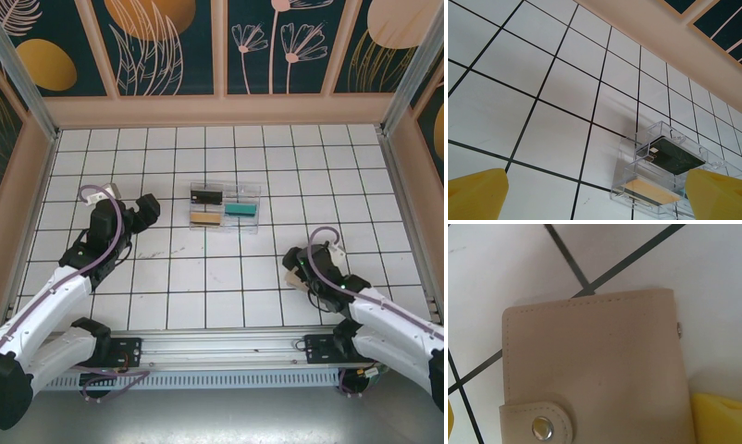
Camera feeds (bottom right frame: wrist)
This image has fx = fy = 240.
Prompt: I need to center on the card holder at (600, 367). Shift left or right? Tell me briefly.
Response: The lateral correction needed for the card holder at (600, 367) is to the right.

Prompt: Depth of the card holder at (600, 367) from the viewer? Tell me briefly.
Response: The card holder at (600, 367) is at a depth of 4 inches.

